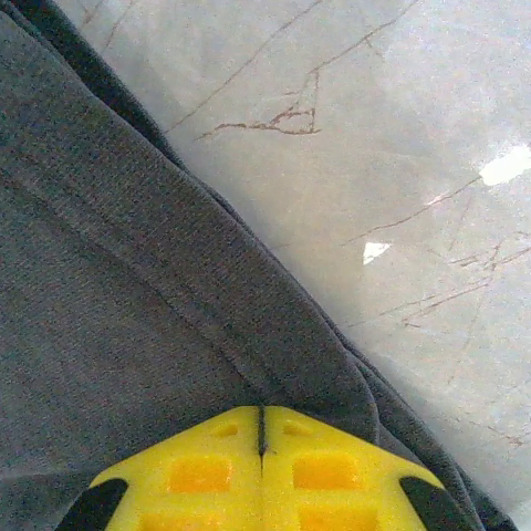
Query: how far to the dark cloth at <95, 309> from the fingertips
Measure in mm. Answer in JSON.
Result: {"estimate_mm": 43}
